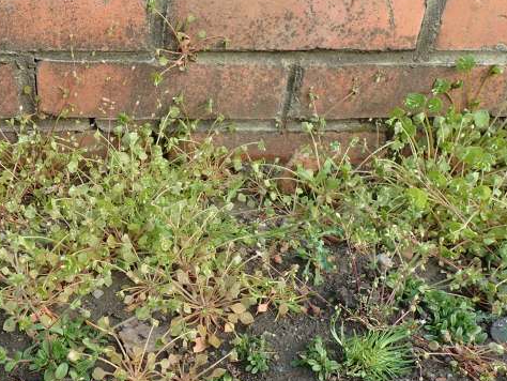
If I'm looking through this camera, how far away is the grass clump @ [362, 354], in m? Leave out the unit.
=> 0.575
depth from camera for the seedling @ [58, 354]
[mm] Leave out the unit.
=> 569
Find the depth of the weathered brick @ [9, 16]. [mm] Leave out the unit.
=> 643
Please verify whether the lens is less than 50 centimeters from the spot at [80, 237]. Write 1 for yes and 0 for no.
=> 0
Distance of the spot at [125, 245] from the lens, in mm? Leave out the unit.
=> 621
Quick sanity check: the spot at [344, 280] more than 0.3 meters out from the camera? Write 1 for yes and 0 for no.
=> 1
